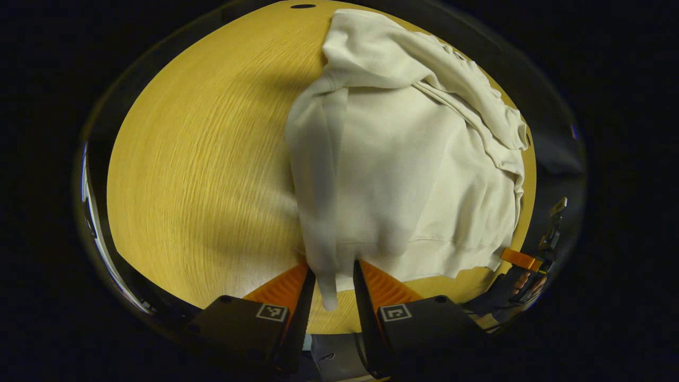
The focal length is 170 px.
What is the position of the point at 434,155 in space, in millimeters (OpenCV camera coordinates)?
(101, -48, 154)

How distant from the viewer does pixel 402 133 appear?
15.5 centimetres

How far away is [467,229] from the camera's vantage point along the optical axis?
7.29 inches

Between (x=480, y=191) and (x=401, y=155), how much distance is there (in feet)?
0.444

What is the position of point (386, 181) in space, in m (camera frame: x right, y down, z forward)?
(0.046, -0.016, 0.155)

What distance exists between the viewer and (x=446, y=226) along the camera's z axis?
192mm

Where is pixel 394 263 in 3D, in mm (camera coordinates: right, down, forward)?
(67, 92, 180)

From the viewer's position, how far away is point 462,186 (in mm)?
184

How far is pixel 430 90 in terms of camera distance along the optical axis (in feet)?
0.473

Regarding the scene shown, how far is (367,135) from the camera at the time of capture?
15.2 centimetres

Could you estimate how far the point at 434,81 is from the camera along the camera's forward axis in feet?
0.422

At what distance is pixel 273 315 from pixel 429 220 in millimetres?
191

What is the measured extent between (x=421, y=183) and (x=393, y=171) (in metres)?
0.035

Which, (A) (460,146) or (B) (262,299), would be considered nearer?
(B) (262,299)

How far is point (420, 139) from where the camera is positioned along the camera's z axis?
0.154 metres

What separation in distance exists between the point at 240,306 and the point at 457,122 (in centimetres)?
29.0

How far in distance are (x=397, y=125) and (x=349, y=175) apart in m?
0.080

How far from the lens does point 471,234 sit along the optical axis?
182 mm

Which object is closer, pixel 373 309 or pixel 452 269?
pixel 373 309

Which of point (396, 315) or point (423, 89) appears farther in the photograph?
point (423, 89)

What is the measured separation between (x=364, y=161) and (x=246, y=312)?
0.528 feet
